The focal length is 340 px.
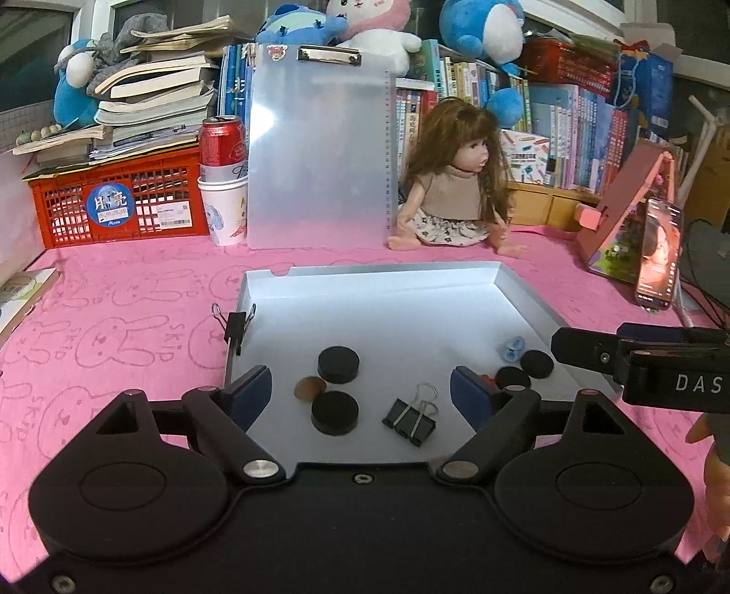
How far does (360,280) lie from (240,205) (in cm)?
21.7

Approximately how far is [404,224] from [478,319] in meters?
0.206

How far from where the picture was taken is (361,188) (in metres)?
0.487

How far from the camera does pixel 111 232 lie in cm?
46.5

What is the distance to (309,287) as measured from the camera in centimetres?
35.3

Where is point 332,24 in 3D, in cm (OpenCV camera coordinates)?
(-5.0, -43.0, 43.4)

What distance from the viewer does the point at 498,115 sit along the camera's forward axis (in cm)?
51.6

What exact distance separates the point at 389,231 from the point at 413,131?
171 mm

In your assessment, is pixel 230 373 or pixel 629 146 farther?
pixel 629 146

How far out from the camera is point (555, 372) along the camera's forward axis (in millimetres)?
276

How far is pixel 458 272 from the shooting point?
1.269 feet

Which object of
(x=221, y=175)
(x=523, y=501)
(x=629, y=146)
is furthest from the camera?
(x=629, y=146)

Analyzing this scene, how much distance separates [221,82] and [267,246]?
265mm

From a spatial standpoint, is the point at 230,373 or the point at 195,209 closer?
the point at 230,373

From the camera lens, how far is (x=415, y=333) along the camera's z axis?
0.317 m

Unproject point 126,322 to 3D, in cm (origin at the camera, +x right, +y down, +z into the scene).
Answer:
(-25.1, 3.7, 29.6)

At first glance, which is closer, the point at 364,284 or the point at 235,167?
the point at 364,284

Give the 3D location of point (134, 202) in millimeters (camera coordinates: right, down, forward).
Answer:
(-372, -138, 451)

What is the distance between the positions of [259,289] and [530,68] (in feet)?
2.330

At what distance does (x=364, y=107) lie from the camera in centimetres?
47.1

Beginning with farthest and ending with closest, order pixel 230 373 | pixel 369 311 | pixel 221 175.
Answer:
pixel 221 175 → pixel 369 311 → pixel 230 373

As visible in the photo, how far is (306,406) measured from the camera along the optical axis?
0.774 ft

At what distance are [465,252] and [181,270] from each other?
399mm
